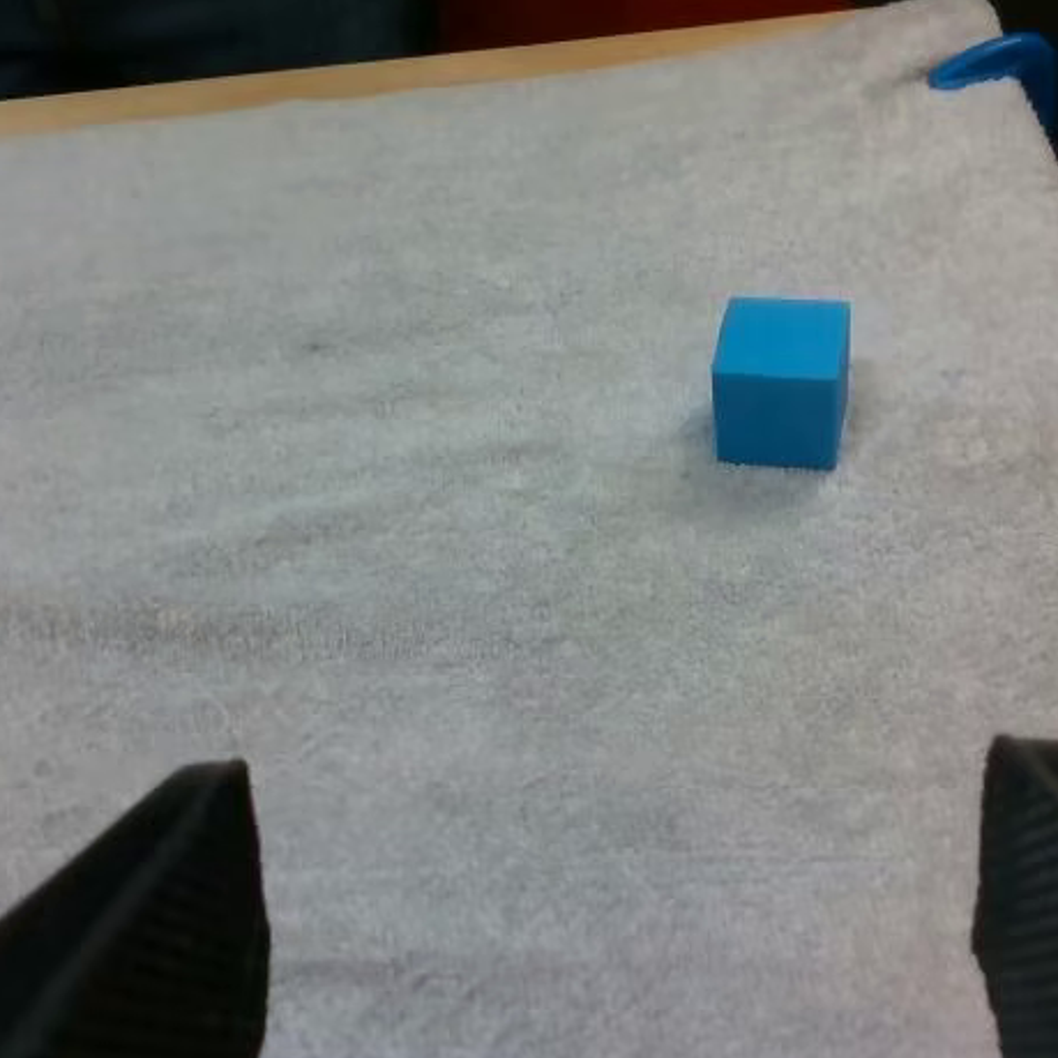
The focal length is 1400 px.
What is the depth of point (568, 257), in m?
0.568
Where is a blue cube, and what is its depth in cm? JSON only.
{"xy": [782, 358], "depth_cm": 44.5}
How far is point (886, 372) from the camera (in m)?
0.494
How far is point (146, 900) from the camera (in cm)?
9.4
